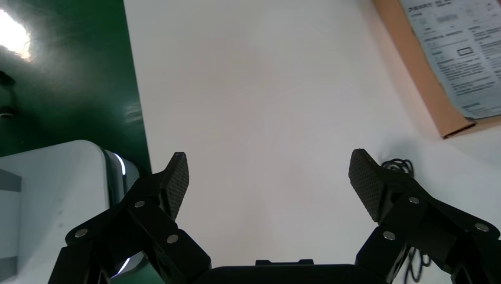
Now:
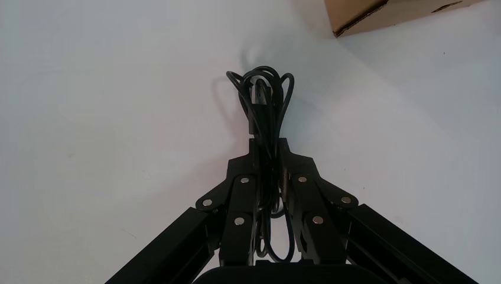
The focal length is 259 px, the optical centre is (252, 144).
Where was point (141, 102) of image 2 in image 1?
[341, 180]
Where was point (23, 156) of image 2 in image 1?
[291, 203]
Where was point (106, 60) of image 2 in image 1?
[325, 159]
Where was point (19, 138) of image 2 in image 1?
[290, 195]
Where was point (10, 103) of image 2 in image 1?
[287, 179]
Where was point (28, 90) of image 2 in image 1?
[293, 173]
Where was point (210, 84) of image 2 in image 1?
hidden
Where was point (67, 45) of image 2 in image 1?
[309, 153]
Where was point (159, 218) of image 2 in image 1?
[352, 243]
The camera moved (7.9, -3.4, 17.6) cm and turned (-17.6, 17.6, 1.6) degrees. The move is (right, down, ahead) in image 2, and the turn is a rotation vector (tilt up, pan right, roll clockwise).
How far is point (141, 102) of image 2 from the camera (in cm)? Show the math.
Match in image 1: (341, 180)
Lens distortion: small
With the camera's turn undone = (341, 180) rotated by (17.6, -17.6, -1.6) degrees = (258, 98)
Shift in x = 258 - 141 = 117 px
Pixels from centre = 258 - 252 = 6 px
Depth = (focal length * move right - pixels from centre * move ahead) / shift = (259 * 7.9 - 6 * 17.6) / 117 = (2046.1 - 105.6) / 117 = 1940.5 / 117 = 16.6 cm
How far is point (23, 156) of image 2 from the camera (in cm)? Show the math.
Match in image 1: (291, 203)
Lens distortion: small
With the camera's turn undone = (291, 203) rotated by (17.6, -17.6, -1.6) degrees = (211, 122)
Shift in x = 211 - 23 = 188 px
Pixels from centre = 211 - 252 = -41 px
Depth = (focal length * move right - pixels from centre * move ahead) / shift = (259 * 7.9 - (-41) * 17.6) / 188 = (2046.1 - (-721.6)) / 188 = 2767.7 / 188 = 14.7 cm
